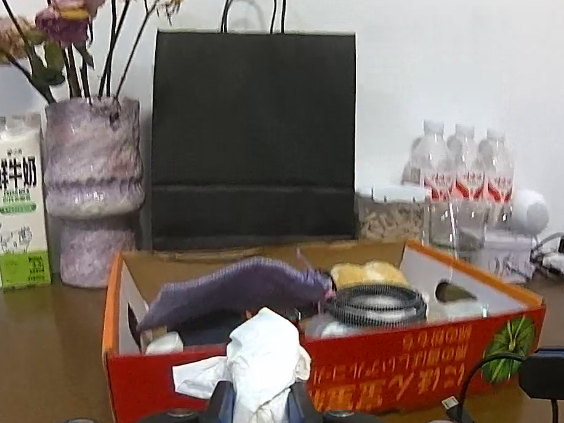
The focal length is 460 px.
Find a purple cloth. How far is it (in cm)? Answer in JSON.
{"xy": [257, 282], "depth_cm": 34.9}
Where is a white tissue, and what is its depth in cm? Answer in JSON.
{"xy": [263, 362], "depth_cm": 15.4}
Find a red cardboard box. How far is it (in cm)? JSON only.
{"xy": [383, 368], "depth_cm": 29.1}
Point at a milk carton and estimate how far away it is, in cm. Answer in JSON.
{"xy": [13, 146], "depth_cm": 52.9}
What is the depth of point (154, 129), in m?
0.538
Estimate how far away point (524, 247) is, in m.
0.618
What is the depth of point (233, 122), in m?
0.551
